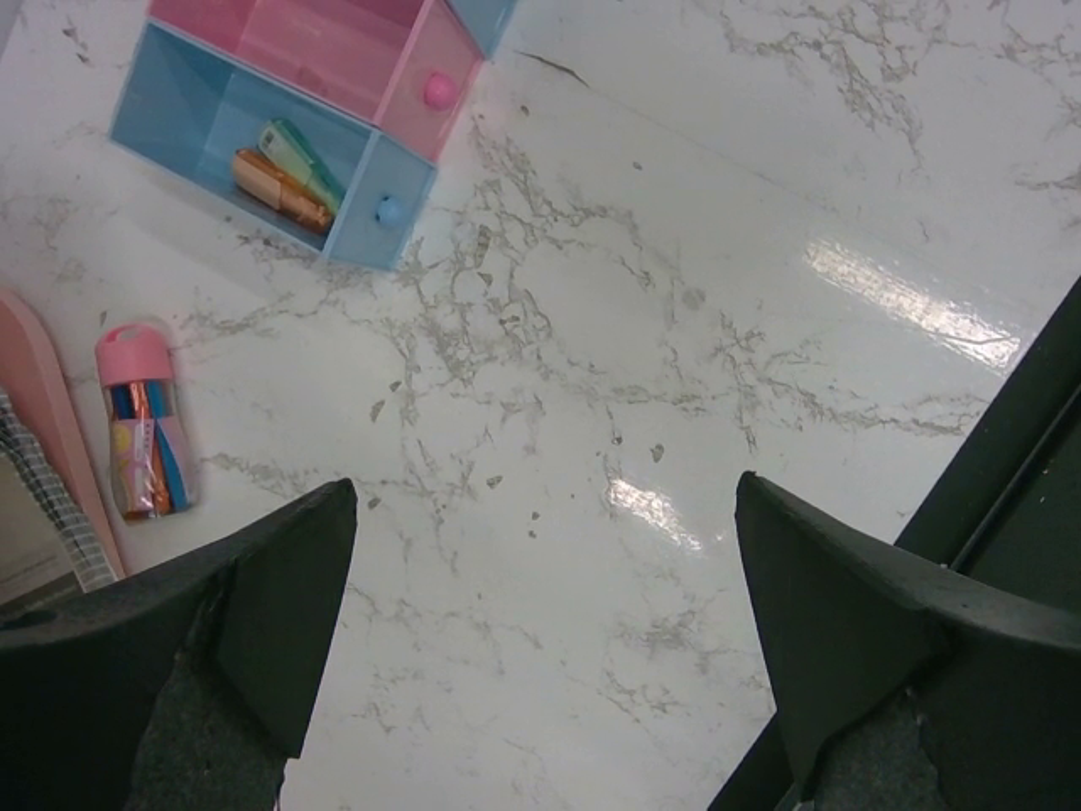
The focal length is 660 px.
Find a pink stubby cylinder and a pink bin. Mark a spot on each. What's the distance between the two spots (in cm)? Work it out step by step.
Pink stubby cylinder: pixel (152, 465), depth ~ 43.4 cm
Pink bin: pixel (325, 41), depth ~ 42.7 cm
Difference across the image ~ 30.0 cm
Depth difference = 43.4 - 42.7 = 0.7 cm
Distance = sqrt(difference across the image**2 + depth difference**2) = sqrt(30.0**2 + 0.7**2) = 30.0 cm
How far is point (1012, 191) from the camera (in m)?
0.350
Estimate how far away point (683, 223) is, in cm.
38.8
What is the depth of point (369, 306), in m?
0.434
